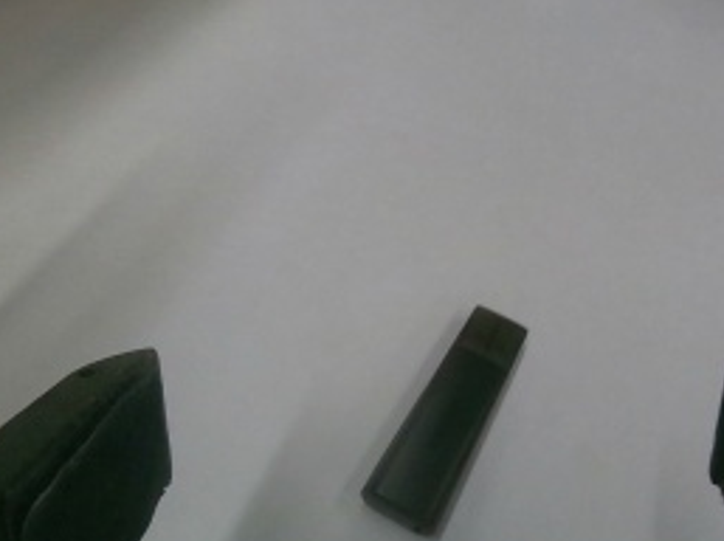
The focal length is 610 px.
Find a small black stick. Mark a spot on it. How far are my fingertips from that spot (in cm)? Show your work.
Where the fingertips would meet: pixel (429, 376), depth ≈ 11.4 cm
Small black stick: pixel (449, 421), depth ≈ 14.9 cm
Forward = object depth − fingertip depth = 14.9 − 11.4 = 3.5 cm
Right of the fingertips ≈ 0.8 cm
Down from the fingertips ≈ 1.3 cm
Total distance = √(forward² + right² + down²) = √(3.5² + 0.8² + 1.3²) = 3.8 cm
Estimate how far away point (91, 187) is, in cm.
18.4
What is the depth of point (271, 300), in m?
0.171
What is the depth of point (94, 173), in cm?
18.8
